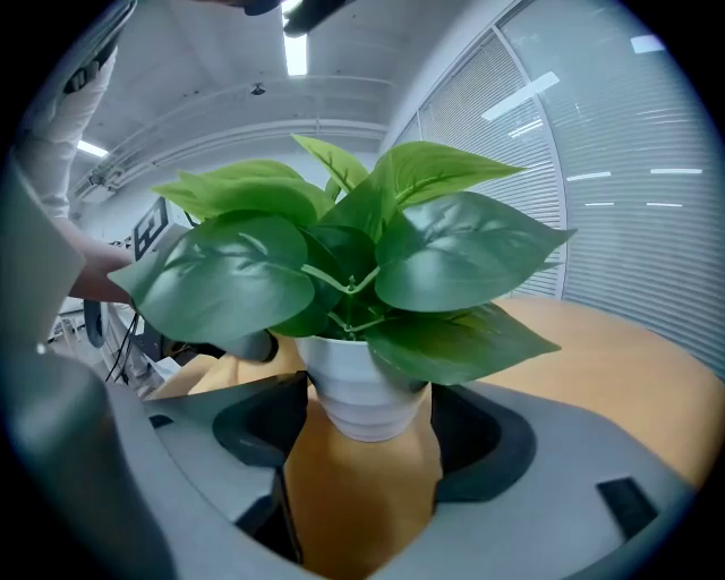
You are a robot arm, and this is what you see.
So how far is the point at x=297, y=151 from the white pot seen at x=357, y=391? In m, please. Roughly 3.295 m in a straight line.
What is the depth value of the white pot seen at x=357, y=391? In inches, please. The depth is 3.1 in.
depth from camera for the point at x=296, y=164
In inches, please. Depth: 88.1 in.
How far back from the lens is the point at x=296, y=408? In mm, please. 73 mm.
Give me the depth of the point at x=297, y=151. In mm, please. About 2196 mm from the camera.
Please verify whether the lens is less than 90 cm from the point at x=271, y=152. Nope.
